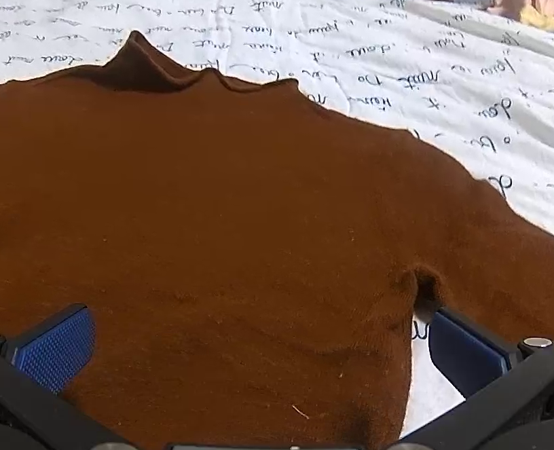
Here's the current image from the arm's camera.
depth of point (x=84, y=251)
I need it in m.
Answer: 0.256 m
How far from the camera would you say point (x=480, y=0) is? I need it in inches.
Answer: 48.7 in
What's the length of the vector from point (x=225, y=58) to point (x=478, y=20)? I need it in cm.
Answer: 38.5 cm
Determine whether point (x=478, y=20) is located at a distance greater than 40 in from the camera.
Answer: No
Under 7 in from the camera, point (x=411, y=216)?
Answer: No
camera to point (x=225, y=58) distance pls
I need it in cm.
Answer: 50.6 cm
